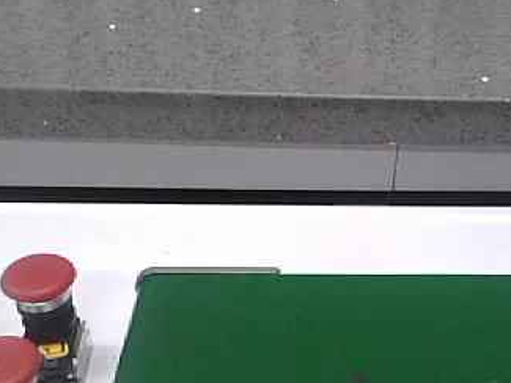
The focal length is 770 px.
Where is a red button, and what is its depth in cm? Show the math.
Position in the image: (40, 277)
Endpoints: (2, 278), (74, 278)
Apparent size = 74 − 2 = 72 px
Physical size ≈ 3.7 cm
Depth = focal length × physical size ÷ apparent size = 770 × 3.7 ÷ 72 = 39.6 cm
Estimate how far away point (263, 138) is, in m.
0.57
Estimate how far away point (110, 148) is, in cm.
57.5
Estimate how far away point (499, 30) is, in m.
0.65
